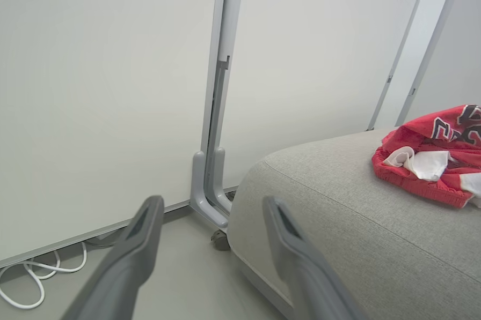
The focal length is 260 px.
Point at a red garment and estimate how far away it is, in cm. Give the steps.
Location: (456, 130)
Endpoints: (433, 113), (458, 207)
Span in the image = √((458 - 433)² + (207 - 113)²) = 97 px
Real span ≈ 14.0 cm
Distance from the camera = focal length × real span / span in the image = 260 × 14.0 / 97 = 37.5 cm
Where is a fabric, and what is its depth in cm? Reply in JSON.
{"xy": [451, 272], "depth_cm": 30.4}
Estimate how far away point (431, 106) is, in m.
1.19
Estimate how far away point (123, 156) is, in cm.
63.1
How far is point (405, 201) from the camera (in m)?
0.39
